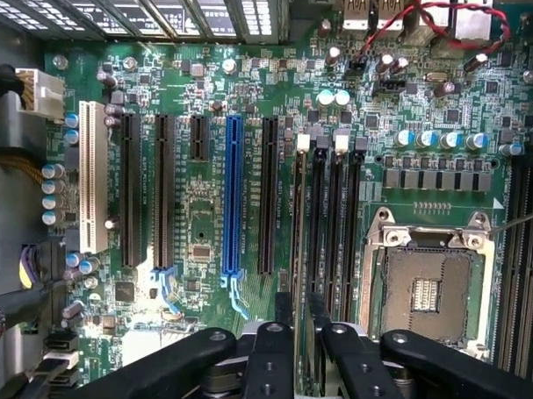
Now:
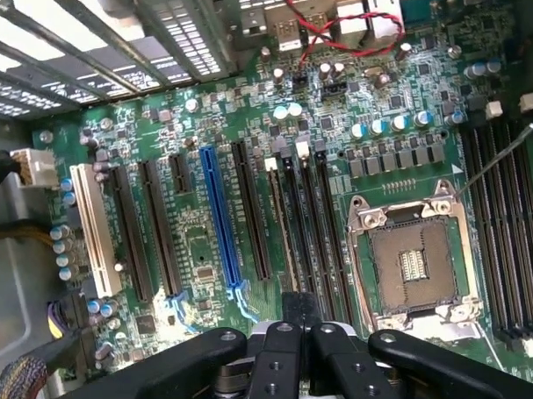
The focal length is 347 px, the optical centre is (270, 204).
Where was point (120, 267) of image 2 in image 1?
[111, 224]
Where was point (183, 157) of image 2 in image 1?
[206, 121]
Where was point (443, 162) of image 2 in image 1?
[485, 194]
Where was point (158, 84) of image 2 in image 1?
[198, 33]
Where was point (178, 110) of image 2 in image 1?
[213, 67]
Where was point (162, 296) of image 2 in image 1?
[149, 266]
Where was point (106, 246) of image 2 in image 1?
[100, 198]
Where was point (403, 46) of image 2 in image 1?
[479, 57]
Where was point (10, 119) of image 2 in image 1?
[23, 32]
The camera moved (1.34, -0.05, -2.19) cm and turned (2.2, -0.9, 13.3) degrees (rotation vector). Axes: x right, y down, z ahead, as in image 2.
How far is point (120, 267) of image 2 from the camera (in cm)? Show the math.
Match in image 1: (111, 224)
Lens distortion: small
With the camera's turn undone = (111, 224) rotated by (-2.2, 0.9, -13.3) degrees = (127, 273)
Parallax in x = 127 - 120 = 7 px, too small to triangulate
Depth: about 21.7 cm
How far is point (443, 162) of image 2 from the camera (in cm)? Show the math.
Match in image 1: (485, 194)
Lens distortion: small
With the camera's turn undone = (485, 194) rotated by (-2.2, 0.9, -13.3) degrees = (485, 157)
Parallax in x = 485 - 443 = 42 px
Pixels from centre = 485 - 270 = 215 px
Depth = (focal length * move right - pixels from centre * move ahead) / parallax = (347 * 1.34 - 215 * (-2.19)) / 42 = (464.98 - (-470.85)) / 42 = 935.83 / 42 = 22.3 cm
